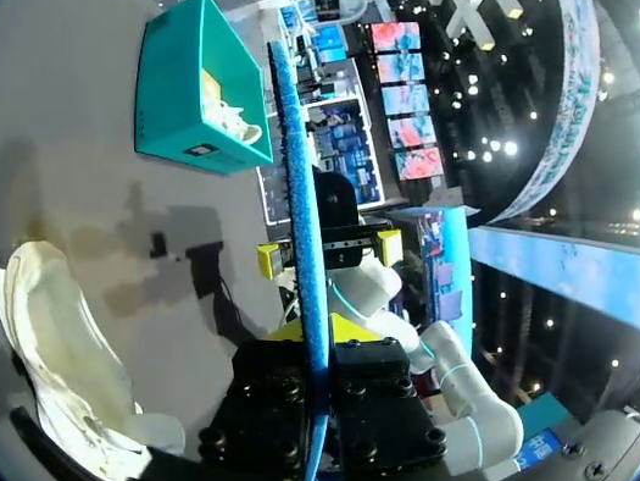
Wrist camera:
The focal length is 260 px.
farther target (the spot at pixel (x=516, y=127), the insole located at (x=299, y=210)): spot at pixel (x=516, y=127)
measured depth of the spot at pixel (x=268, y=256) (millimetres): 199
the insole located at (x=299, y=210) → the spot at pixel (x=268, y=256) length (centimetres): 12.8
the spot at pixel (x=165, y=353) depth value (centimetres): 32.1
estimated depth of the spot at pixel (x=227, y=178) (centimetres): 66.5
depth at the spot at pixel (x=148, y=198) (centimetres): 34.8
